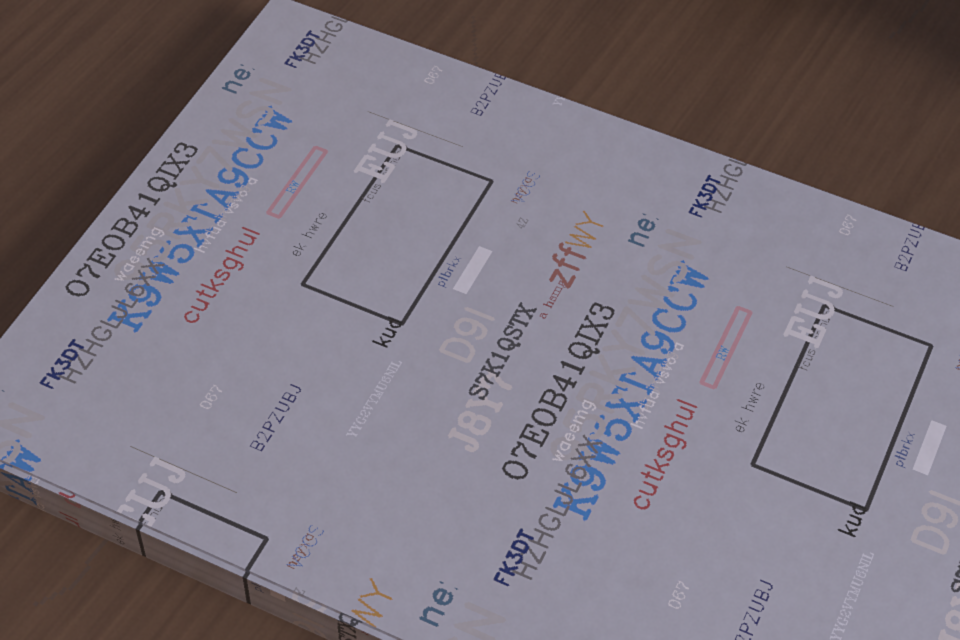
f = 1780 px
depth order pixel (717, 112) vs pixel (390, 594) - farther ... Pixel (717, 112)
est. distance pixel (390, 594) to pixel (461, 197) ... 8.5 cm
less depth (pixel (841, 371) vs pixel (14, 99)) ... Pixel (841, 371)
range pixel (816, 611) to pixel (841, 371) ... 4.9 cm
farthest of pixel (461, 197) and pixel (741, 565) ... Pixel (461, 197)
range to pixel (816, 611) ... 28.8 cm
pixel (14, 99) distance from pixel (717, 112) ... 14.4 cm
